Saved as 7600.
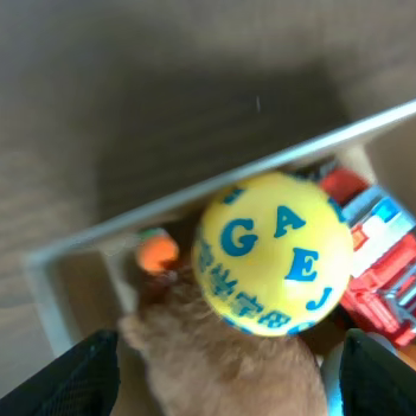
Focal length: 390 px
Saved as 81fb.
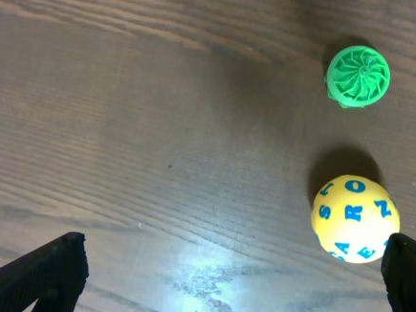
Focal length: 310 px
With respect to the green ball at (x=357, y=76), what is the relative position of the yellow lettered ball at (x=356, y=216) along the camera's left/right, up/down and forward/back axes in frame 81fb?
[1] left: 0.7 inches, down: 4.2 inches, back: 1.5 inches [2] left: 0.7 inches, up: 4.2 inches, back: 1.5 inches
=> [1] left: 0.7 inches, down: 4.2 inches, back: 1.5 inches
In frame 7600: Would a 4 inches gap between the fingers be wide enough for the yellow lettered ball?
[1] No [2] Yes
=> [2] Yes
